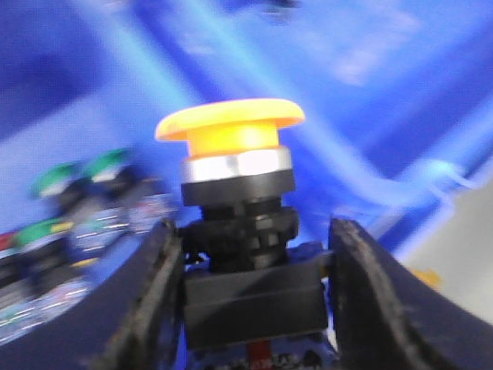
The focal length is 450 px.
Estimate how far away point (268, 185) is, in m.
0.10
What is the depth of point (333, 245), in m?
0.11
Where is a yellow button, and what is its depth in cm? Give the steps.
Pixel: (220, 128)
Edges: (155, 136), (303, 118)
Span in the image = √((303 - 155)² + (136 - 118)²) = 149 px
True span ≈ 3.5 cm
Depth = focal length · true span / span in the image = 450 · 3.5 / 149 = 10.6 cm
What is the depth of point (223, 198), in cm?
9.7
